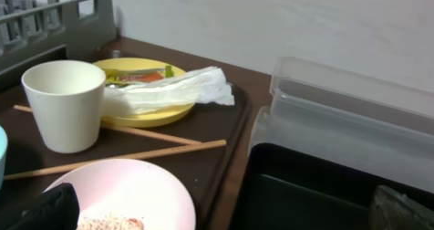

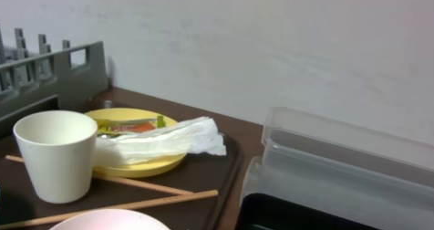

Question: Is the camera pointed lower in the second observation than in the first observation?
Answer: no

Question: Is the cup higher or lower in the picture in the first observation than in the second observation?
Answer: higher

